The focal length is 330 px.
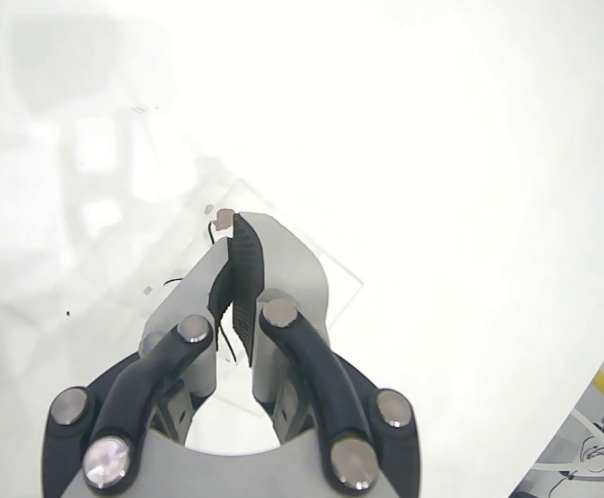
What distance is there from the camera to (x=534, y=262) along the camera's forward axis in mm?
350

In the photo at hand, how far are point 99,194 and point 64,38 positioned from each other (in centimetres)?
7.0

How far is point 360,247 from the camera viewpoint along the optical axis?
240 millimetres

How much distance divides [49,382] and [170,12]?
0.20 metres

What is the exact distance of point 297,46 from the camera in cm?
17.4

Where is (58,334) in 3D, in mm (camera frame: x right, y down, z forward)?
(-124, 44, 161)

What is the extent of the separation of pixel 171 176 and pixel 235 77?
0.06 meters

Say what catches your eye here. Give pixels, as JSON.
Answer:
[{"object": "clear plastic sheet", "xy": [342, 283]}, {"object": "zip tie", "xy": [211, 229]}]

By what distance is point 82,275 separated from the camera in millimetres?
158

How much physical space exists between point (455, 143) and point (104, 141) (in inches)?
9.18

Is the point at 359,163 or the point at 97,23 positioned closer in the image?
the point at 97,23

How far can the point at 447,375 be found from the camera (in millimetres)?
335

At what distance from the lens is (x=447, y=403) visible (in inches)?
13.75

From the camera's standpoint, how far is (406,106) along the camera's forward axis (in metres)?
0.22

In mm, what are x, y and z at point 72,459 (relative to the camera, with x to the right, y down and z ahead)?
(-42, 39, 61)

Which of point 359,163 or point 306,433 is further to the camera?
point 359,163

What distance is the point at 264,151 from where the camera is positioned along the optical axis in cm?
18.5

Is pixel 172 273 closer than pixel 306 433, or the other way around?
pixel 306 433
